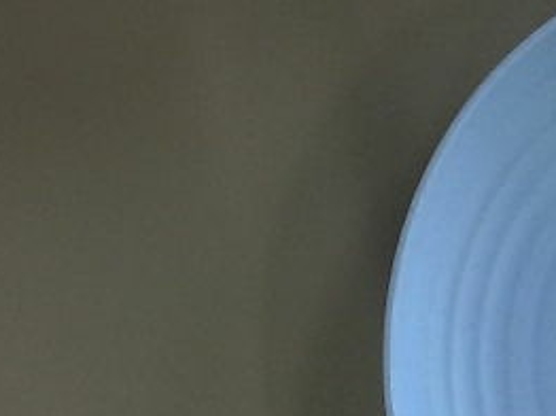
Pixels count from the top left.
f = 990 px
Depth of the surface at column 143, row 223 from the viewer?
around 27.7 cm
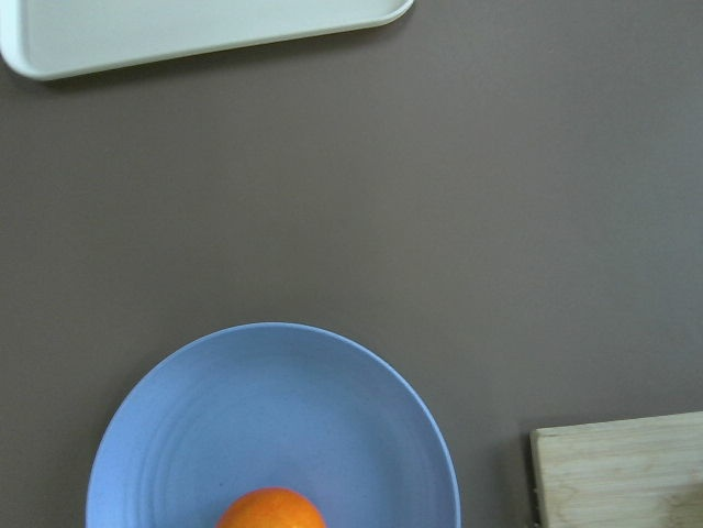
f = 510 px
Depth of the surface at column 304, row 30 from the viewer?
around 35.5 cm
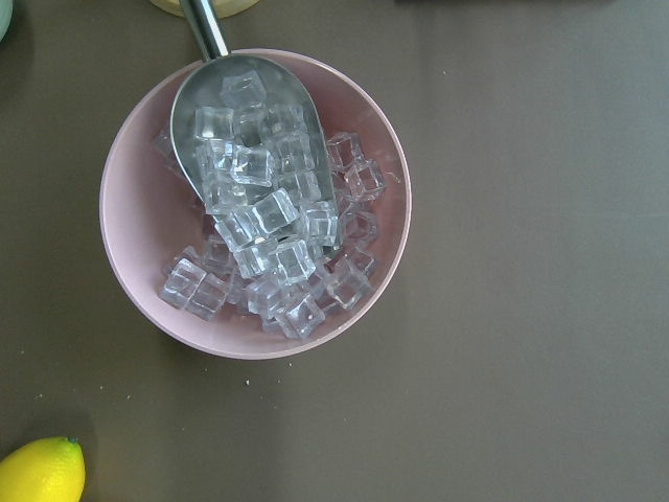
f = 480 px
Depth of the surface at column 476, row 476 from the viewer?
around 38.3 cm
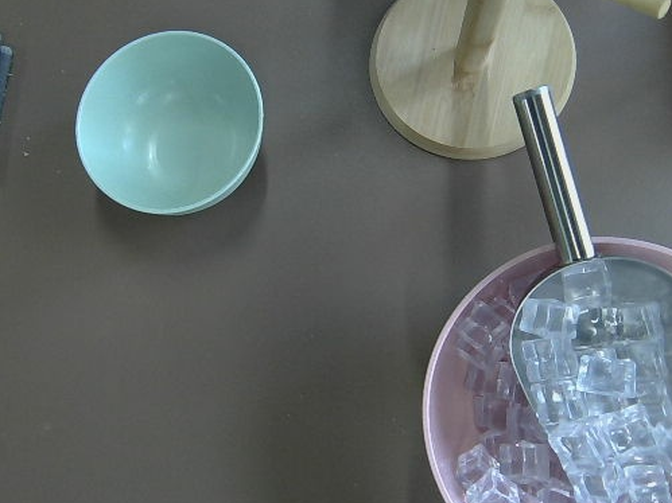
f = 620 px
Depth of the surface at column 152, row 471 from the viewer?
around 44.2 cm
